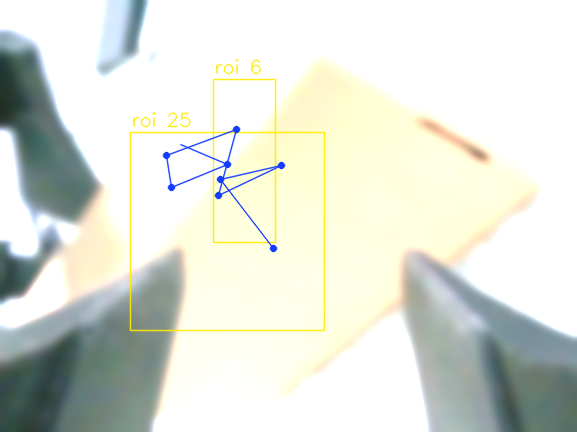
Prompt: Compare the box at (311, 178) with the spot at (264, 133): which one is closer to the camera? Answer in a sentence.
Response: The spot at (264, 133) is nearer the lens.

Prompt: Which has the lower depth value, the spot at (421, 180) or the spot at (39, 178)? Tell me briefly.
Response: Should be the spot at (421, 180).

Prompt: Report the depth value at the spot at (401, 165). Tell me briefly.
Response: 8.2 inches.

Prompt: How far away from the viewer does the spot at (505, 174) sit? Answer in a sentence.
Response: I'd estimate 9.7 inches.

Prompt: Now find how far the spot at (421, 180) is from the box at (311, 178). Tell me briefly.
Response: approx 2.3 inches

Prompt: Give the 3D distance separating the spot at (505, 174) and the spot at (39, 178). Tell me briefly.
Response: Estimated: 9.5 inches.

